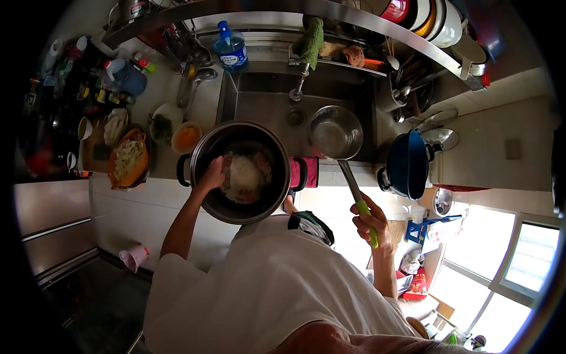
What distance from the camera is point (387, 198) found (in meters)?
1.608

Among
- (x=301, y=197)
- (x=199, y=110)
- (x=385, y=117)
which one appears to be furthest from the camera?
(x=301, y=197)

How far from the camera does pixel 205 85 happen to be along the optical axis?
614 mm

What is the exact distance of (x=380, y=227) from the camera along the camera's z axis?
340 millimetres

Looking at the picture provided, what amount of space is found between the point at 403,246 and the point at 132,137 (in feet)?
7.722

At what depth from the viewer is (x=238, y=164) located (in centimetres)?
59.3

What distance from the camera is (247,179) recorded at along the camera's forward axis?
1.939ft

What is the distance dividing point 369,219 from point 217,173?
0.413 m

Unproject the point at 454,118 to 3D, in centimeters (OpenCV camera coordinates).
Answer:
(75.1, -24.4, 54.4)

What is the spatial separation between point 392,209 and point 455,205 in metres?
0.769

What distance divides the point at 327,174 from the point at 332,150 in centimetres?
16.2

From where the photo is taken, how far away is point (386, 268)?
350mm

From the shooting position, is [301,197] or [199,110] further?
[301,197]

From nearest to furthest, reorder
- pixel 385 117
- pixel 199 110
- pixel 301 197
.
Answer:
pixel 199 110 → pixel 385 117 → pixel 301 197

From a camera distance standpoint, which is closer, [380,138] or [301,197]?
[380,138]

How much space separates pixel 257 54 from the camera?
2.212 ft

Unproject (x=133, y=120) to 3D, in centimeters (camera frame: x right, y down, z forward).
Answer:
(-73.3, -24.1, 58.5)

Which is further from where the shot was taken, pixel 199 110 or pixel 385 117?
pixel 385 117

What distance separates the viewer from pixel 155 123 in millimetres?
583

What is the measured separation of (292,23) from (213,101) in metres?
0.433

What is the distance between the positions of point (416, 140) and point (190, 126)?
827 mm

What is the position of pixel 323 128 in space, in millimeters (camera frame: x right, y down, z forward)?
(101, -132, 534)

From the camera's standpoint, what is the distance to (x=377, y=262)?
0.367 m
